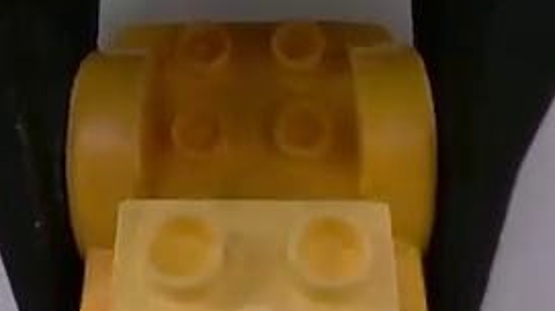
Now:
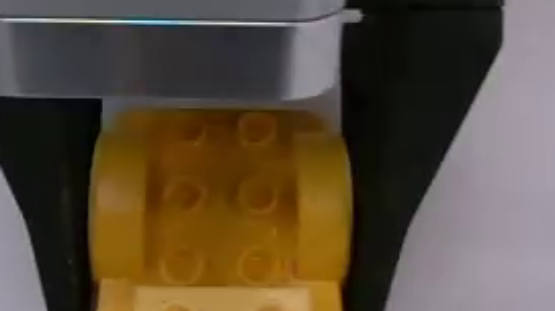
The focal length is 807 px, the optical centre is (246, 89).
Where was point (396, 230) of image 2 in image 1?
[501, 170]
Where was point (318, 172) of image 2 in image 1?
[385, 91]
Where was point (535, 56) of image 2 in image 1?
out of view
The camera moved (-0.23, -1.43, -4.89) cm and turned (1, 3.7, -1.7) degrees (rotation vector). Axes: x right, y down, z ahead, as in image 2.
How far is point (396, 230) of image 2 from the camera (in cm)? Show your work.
Match in image 1: (501, 170)
Lens distortion: small
With the camera's turn undone = (501, 170) rotated by (-1, -3.7, 1.7) degrees = (443, 189)
Shift in x = 443 - 396 = 47 px
Pixels from centre = 443 - 246 = 197 px
Depth = (focal length * move right - pixels from centre * move ahead) / shift = (807 * (-0.23) - 197 * (-4.89)) / 47 = (-185.61 - (-963.33)) / 47 = 777.72 / 47 = 16.5 cm
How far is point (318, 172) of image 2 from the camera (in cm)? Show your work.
Match in image 1: (385, 91)
Lens distortion: small
With the camera's turn undone = (385, 91) rotated by (-1, -3.7, 1.7) degrees = (332, 108)
Shift in y = 108 - 172 = -64 px
Pixels from centre = 108 - 89 = 19 px
Depth = (focal length * move down - pixels from centre * move ahead) / shift = (807 * (-1.43) - 19 * (-4.89)) / (-64) = (-1154.01 - (-92.91)) / (-64) = -1061.1 / (-64) = 16.6 cm
